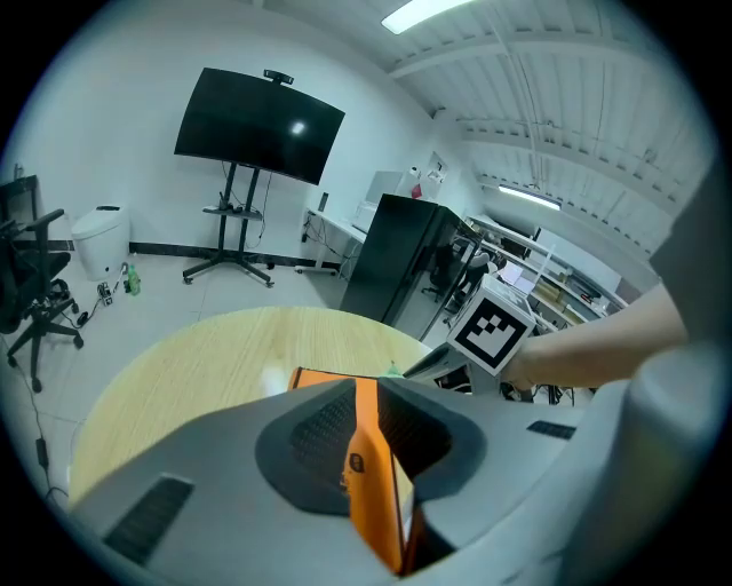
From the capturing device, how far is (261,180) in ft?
6.974

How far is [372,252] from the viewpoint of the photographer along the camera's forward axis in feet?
3.829

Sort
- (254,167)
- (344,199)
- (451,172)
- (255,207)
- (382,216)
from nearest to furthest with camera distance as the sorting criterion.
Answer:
1. (382,216)
2. (254,167)
3. (255,207)
4. (344,199)
5. (451,172)

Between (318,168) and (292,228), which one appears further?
(292,228)

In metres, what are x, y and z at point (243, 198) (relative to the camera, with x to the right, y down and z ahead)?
(-1.848, -1.335, 2.062)

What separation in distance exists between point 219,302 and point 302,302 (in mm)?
1077

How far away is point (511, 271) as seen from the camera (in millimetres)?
4219

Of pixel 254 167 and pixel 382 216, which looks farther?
pixel 254 167

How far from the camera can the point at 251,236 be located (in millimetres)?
2467

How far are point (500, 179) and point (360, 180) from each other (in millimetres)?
5191

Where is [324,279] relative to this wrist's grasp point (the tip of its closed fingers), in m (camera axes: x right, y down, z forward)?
(-0.852, -0.231, 3.126)

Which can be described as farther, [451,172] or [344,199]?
[451,172]

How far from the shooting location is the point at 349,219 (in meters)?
3.340

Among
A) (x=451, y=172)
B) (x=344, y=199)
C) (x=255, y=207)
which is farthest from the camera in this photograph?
(x=451, y=172)

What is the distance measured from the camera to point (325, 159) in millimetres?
1944

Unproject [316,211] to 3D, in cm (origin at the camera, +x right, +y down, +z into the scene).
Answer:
(-85.5, -127.5, 263.5)

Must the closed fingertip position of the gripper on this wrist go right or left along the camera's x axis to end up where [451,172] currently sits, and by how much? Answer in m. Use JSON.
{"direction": "right", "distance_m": 2.331}

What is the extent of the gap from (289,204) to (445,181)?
4.140 metres

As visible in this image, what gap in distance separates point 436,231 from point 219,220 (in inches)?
116.02

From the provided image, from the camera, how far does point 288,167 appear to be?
176.7 centimetres

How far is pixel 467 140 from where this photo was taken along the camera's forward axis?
3.424m

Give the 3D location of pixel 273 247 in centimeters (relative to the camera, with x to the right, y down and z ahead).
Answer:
(-166.7, -72.9, 279.7)

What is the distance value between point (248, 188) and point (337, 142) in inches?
64.82

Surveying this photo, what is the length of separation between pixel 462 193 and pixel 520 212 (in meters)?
2.596

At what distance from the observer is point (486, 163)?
413.4cm

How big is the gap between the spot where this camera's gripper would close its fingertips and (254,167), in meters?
2.488
